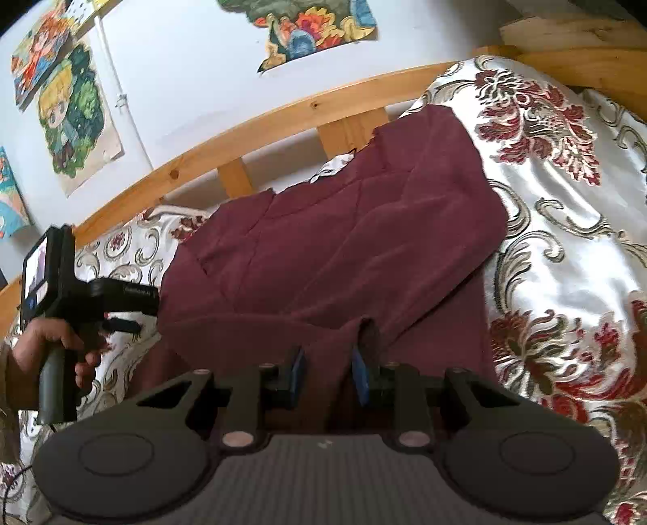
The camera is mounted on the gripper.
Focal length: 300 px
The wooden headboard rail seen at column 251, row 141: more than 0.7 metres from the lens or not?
No
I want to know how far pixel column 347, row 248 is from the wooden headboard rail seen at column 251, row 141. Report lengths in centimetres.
32.3 centimetres
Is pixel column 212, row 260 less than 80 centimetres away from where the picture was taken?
Yes
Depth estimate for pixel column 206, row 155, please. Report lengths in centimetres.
47.2 centimetres
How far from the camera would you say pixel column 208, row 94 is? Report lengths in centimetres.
47.1 centimetres
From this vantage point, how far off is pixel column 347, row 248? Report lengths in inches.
10.3 inches
